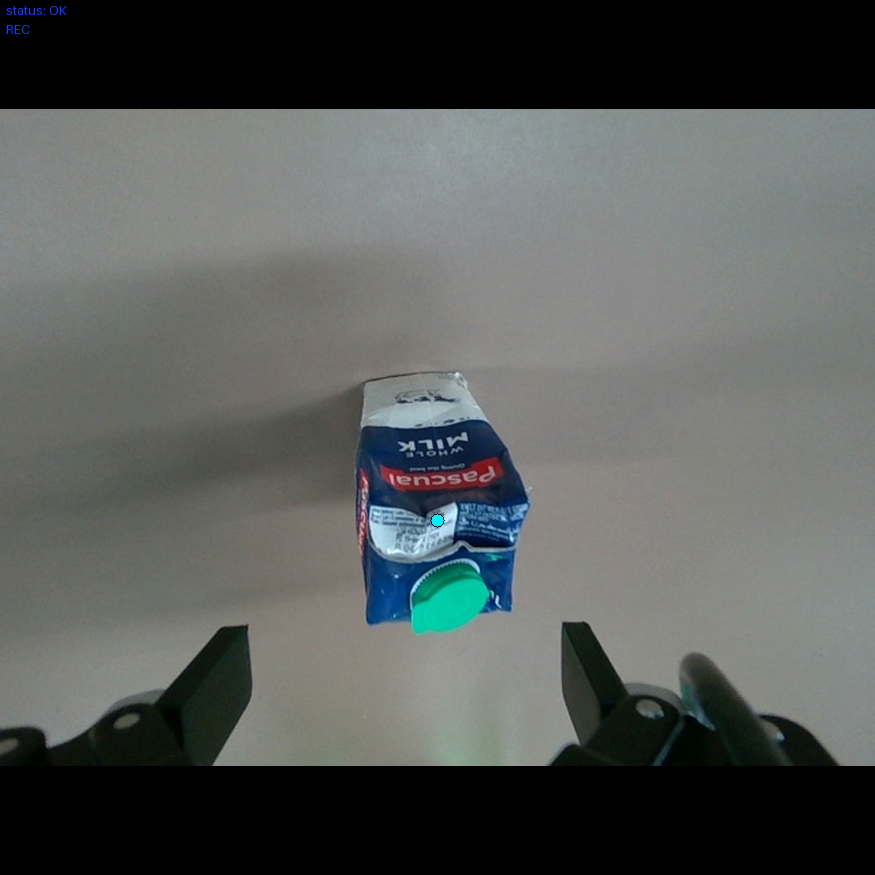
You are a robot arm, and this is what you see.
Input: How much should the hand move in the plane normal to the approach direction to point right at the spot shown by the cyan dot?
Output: right by 1.0 cm, then up by 2.4 cm
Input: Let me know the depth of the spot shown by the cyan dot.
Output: 20.4 cm
